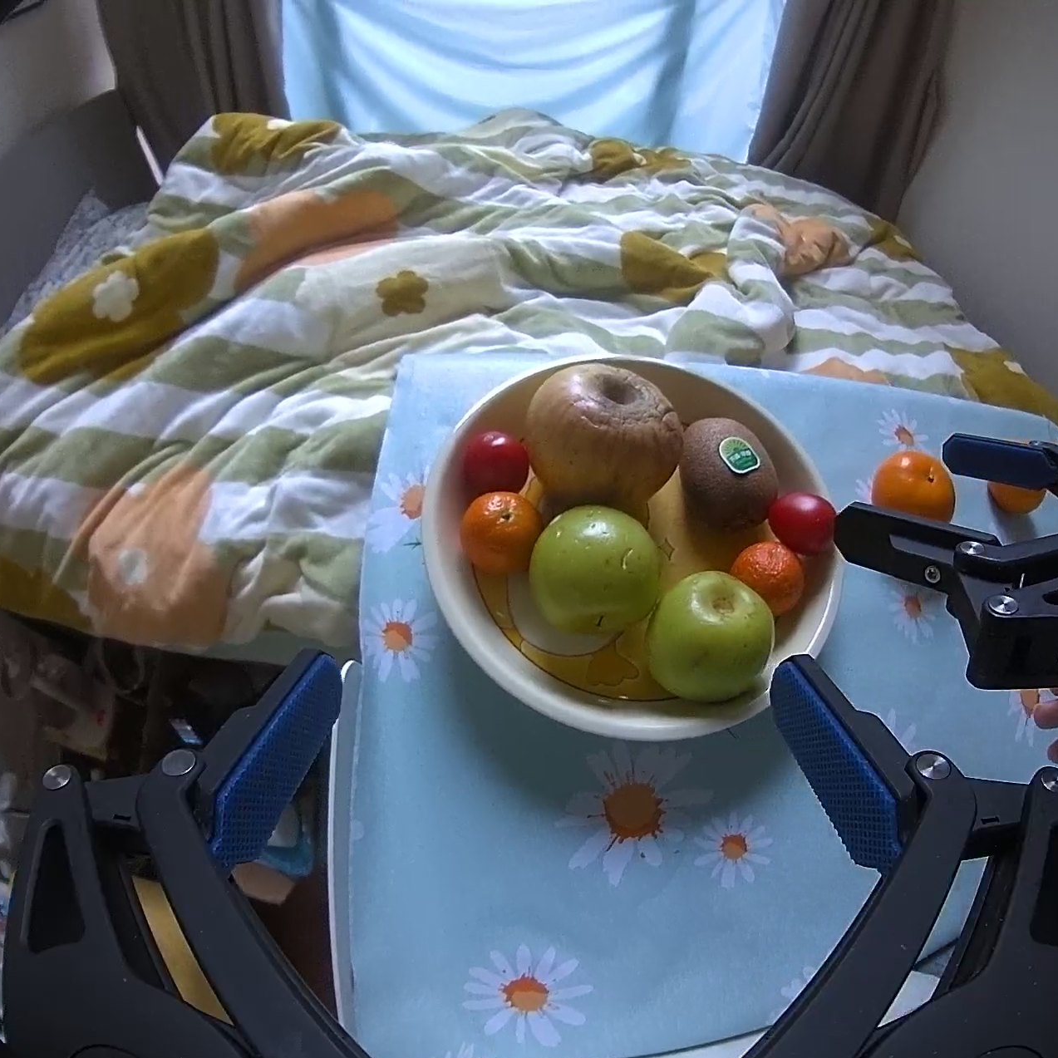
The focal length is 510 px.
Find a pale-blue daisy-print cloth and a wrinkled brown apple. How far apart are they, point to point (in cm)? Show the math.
Pale-blue daisy-print cloth: at (513, 932), depth ~ 15.8 cm
Wrinkled brown apple: at (601, 429), depth ~ 20.6 cm
Difference in the image plane ~ 21.1 cm
Depth difference = 20.6 - 15.8 = 4.8 cm
Total distance = sqrt(difference in the image plane**2 + depth difference**2) = sqrt(21.1**2 + 4.8**2) = 21.6 cm
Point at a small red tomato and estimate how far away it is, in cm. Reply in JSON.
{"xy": [799, 515], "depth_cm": 22.0}
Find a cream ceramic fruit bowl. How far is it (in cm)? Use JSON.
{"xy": [592, 684], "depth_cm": 21.2}
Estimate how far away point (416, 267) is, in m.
0.592
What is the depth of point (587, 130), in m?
1.135
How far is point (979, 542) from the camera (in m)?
0.099
